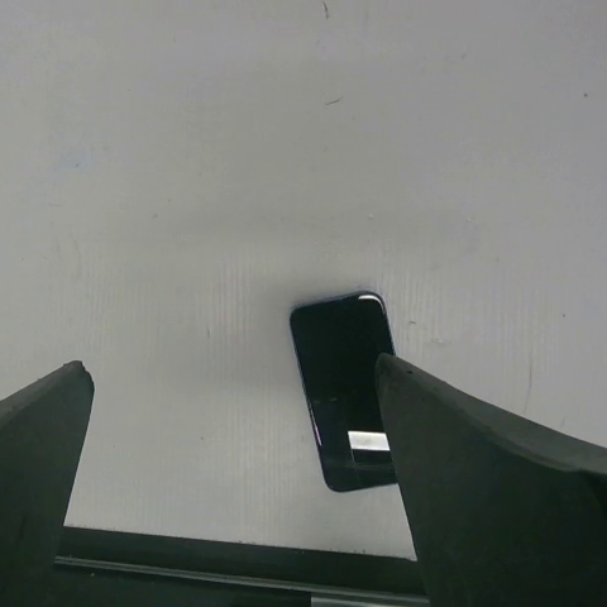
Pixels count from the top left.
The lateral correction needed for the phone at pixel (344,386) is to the right.
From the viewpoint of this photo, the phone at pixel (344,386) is 386 millimetres away.
